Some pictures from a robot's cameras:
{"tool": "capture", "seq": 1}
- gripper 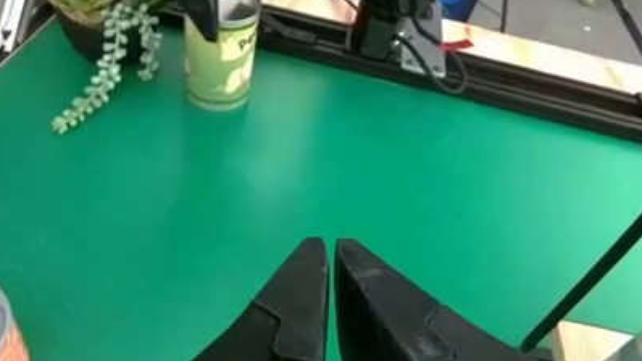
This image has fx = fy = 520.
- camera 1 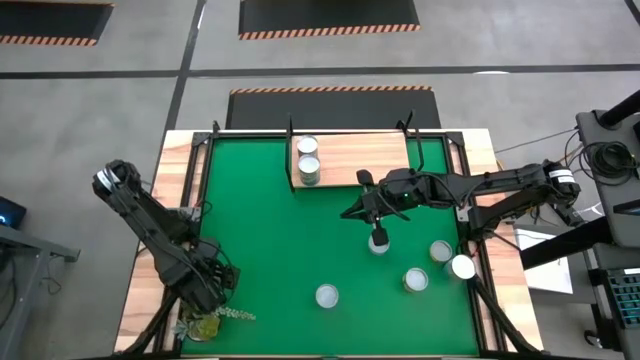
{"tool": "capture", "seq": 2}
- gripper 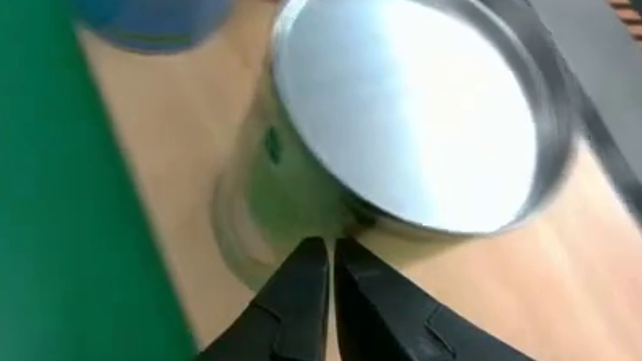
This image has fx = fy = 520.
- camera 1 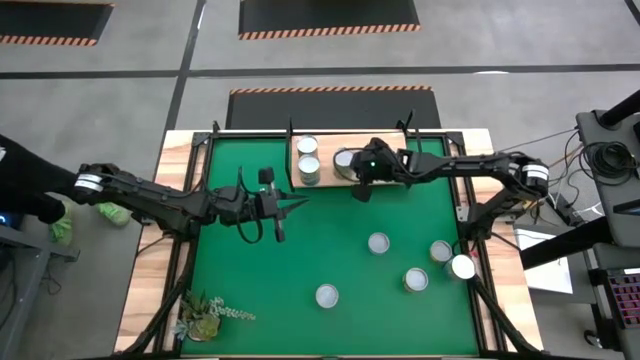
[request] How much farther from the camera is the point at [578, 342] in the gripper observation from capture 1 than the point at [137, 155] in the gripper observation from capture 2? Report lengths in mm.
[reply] 160 mm.
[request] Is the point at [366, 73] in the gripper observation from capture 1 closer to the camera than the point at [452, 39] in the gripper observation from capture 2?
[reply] No.
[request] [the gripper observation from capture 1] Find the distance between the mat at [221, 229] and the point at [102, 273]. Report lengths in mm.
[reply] 92 mm.
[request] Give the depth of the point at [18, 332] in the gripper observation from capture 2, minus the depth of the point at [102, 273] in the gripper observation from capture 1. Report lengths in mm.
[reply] -173 mm.
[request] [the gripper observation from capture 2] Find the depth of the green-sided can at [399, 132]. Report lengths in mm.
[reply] 110 mm.
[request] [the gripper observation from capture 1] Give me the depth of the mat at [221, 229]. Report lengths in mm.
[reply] 403 mm.
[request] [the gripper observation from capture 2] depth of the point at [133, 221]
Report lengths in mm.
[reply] 211 mm.
